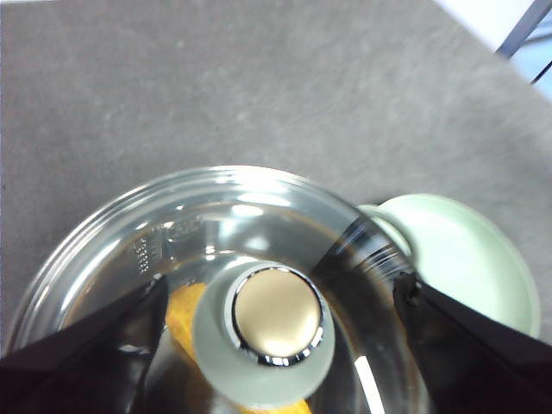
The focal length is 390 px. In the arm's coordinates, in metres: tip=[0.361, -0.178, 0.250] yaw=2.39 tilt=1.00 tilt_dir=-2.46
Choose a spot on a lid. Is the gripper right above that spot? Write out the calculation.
Lid: at (280, 318)
Going straight down, the gripper lands at: (260, 332)
Gap right in the image ≈ 0.009 m
Gap up in the image ≈ 0.007 m
Image right, in the arm's axes = (cos(yaw), sin(yaw)) = (cos(2.39), sin(2.39)) = (-0.731, 0.683)
Image up, in the arm's axes = (-sin(yaw), cos(yaw)) = (-0.683, -0.731)
Move = gap right · image right + gap up · image up = 0.009 · (-0.731, 0.683) + 0.007 · (-0.683, -0.731) = (-0.011, 0.001) m
Target = tip + move = (0.361, -0.178) + (-0.011, 0.001) = (0.350, -0.177) m
Length of the move = √((-0.011)² + 0.001²) = 0.011 m
Lined up (within 0.02 m)? 0.011 < 0.02, so yes
